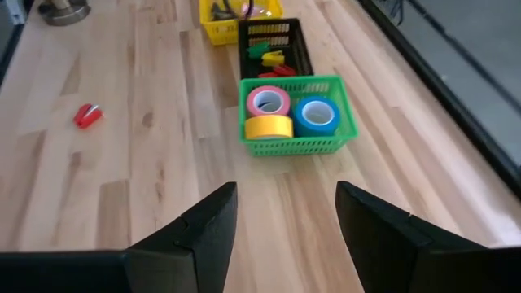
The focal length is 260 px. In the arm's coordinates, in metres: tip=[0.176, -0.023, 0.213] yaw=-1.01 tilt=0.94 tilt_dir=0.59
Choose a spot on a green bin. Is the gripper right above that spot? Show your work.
Green bin: at (297, 146)
Spot straight below the gripper: (279, 274)
Gap right in the picture ≈ 0.027 m
Gap up in the picture ≈ 0.153 m
Picture right, in the arm's axes = (cos(yaw), sin(yaw)) = (cos(-1.01), sin(-1.01)) = (0.532, -0.847)
Picture up, in the arm's axes = (-sin(yaw), cos(yaw)) = (0.847, 0.532)
Move = gap right * picture right + gap up * picture up = 0.027 * (0.532, -0.847) + 0.153 * (0.847, 0.532) = (0.144, 0.059) m
Target = tip + move = (0.176, -0.023) + (0.144, 0.059) = (0.320, 0.036) m
Distance to move = sqrt(0.144^2 + 0.059^2) = 0.156 m
Lined up (within 0.02 m)? 0.156 >= 0.02, so no
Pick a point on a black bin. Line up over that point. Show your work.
Black bin: at (275, 49)
Spot straight below the gripper: (279, 274)
Gap right in the picture ≈ 0.001 m
Gap up in the picture ≈ 0.388 m
Picture right, in the arm's axes = (cos(yaw), sin(yaw)) = (cos(-1.01), sin(-1.01)) = (0.532, -0.847)
Picture up, in the arm's axes = (-sin(yaw), cos(yaw)) = (0.847, 0.532)
Move = gap right * picture right + gap up * picture up = 0.001 * (0.532, -0.847) + 0.388 * (0.847, 0.532) = (0.329, 0.206) m
Target = tip + move = (0.176, -0.023) + (0.329, 0.206) = (0.505, 0.183) m
Distance to move = sqrt(0.329^2 + 0.206^2) = 0.388 m
Already lined up (within 0.02 m)? 0.388 >= 0.02, so no
